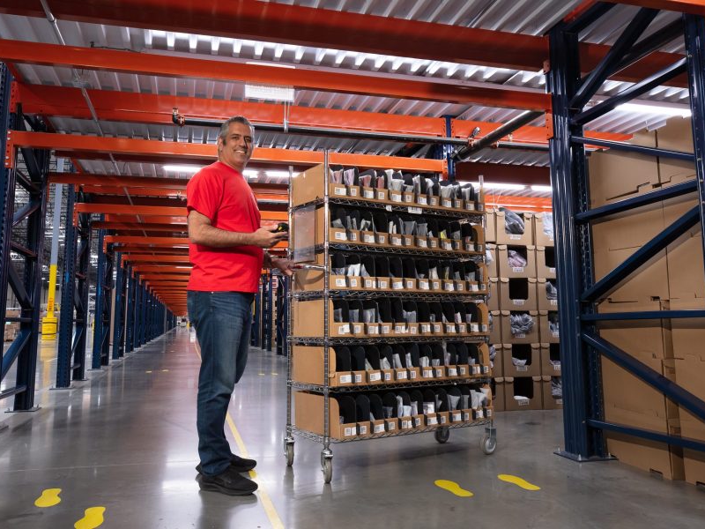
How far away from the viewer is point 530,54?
16.5ft

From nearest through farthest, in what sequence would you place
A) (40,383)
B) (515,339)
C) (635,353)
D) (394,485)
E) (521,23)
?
(394,485) → (635,353) → (521,23) → (515,339) → (40,383)

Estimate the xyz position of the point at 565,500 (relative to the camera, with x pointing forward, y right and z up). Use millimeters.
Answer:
(3406, 1463, -1625)

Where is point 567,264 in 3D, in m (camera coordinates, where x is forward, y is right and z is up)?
(4.73, 2.06, 0.00)

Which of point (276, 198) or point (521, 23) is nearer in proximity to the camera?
point (521, 23)

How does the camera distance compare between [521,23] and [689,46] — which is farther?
[521,23]

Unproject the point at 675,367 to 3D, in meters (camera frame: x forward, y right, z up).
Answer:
(4.05, 2.62, -0.83)

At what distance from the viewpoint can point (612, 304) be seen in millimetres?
4630

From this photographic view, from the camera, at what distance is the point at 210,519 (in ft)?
9.54

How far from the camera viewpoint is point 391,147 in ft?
30.5

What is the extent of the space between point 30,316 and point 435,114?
6637 mm

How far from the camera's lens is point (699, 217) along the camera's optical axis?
12.1ft

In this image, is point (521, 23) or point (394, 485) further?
point (521, 23)

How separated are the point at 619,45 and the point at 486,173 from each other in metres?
5.07

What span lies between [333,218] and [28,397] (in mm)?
5513

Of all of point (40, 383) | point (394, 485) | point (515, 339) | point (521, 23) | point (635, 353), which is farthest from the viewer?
point (40, 383)

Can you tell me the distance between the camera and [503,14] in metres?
5.13

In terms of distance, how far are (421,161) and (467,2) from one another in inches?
111

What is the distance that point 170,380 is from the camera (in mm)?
10209

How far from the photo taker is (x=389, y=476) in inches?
153

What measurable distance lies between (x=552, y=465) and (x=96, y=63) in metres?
5.55

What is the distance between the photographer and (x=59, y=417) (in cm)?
620

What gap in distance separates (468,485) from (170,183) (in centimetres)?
792
